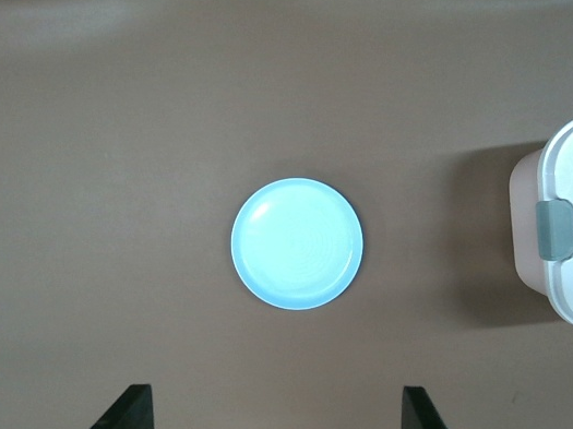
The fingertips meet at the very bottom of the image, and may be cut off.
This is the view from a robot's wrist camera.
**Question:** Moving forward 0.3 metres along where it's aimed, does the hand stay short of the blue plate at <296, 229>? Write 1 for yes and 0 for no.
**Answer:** 1

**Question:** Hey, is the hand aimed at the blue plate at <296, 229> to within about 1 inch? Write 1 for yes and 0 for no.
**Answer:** 0

